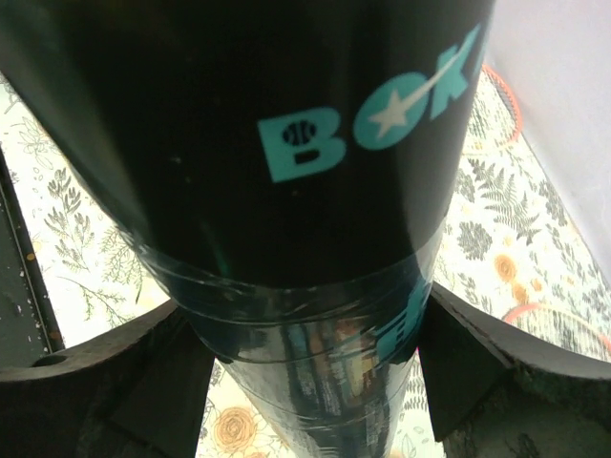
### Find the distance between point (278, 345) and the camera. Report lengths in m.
Looks like 0.084 meters.

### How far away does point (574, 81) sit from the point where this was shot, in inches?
Somewhere near 23.8 inches.

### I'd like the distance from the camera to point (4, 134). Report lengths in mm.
I'd say 413 millimeters.

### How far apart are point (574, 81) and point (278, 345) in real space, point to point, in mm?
It's about 707 millimeters.

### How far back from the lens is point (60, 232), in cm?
About 39.8 centimeters from the camera.

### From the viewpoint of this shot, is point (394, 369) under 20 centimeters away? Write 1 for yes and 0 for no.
1

